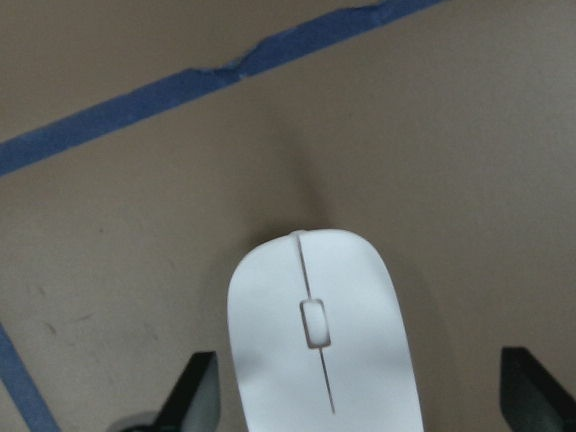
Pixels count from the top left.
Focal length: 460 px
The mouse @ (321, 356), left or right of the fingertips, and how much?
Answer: Left: 12 mm
